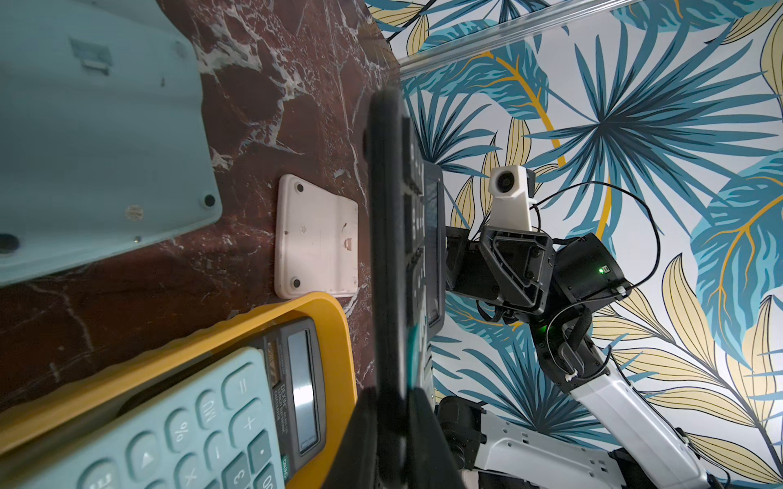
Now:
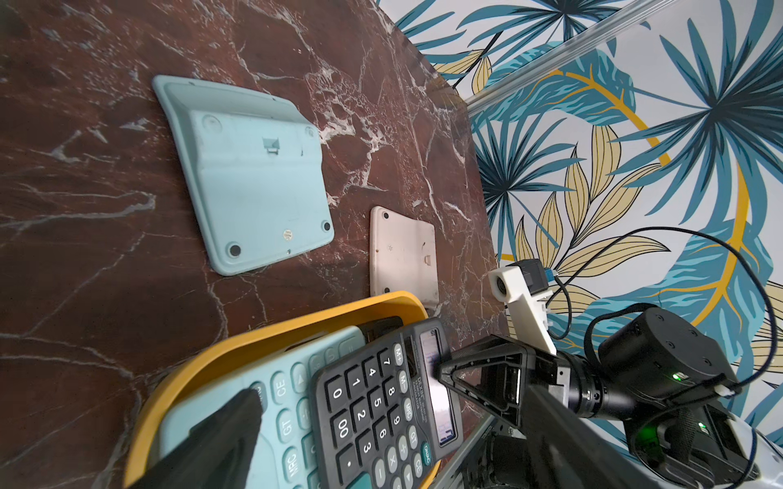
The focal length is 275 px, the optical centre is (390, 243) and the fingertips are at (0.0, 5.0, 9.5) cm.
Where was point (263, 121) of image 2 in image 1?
[73, 7]
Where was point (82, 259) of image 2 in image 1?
out of view
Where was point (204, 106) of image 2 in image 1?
out of view
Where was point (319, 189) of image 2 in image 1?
[198, 144]
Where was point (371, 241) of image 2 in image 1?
[279, 220]
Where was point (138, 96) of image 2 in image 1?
out of view
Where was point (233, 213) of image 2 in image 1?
out of view
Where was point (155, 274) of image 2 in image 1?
out of view
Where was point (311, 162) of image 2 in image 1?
[181, 100]
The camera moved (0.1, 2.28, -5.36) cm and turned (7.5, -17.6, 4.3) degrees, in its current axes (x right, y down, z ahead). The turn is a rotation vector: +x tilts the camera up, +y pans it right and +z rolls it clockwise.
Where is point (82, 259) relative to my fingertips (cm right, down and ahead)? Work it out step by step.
Match in image 1: out of view, so can't triangulate
Depth ≈ 15.5 cm
Right of the camera = (x - centre x) × depth / focal length = (82 - 390) × 15.5 / 275 = -17.4 cm
Down from the camera = (y - centre y) × depth / focal length = (259 - 243) × 15.5 / 275 = 0.9 cm
From the fingertips = (right, down, depth) - fingertips = (-17.4, 0.9, 15.5) - (0.0, 5.0, 9.5) = (-17.4, -4.1, 6.0) cm
Between the fingers? no
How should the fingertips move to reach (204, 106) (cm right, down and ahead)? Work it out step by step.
Match in image 1: out of view, so can't triangulate
Depth ≈ 19.4 cm
Right of the camera ≈ -13.2 cm
Down from the camera ≈ -9.1 cm
From the fingertips = (right, down, depth) - fingertips = (-13.2, -9.1, 19.4) - (0.0, 5.0, 9.5) = (-13.2, -14.1, 9.9) cm
Between the fingers? no
